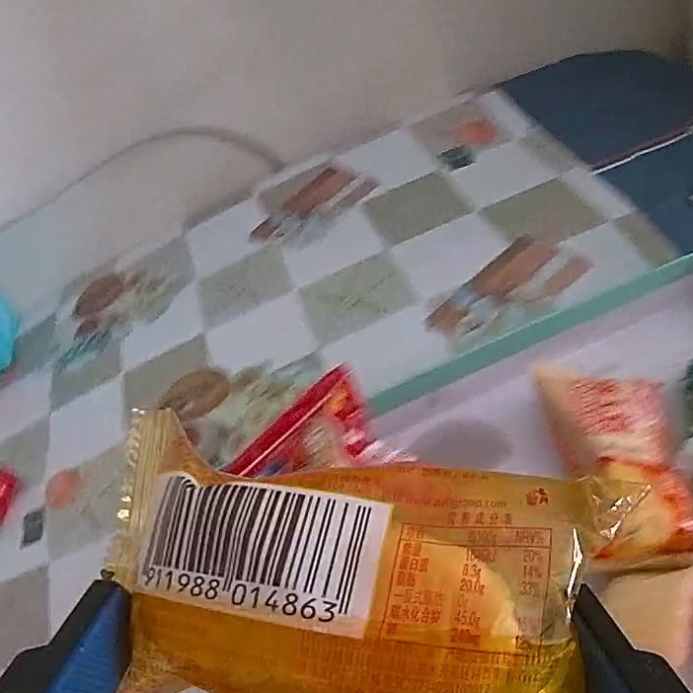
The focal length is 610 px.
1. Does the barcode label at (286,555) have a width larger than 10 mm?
yes
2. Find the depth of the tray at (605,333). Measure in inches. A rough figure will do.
12 in
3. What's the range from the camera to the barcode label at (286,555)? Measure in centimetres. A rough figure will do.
10 cm
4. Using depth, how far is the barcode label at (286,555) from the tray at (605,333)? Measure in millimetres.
255 mm
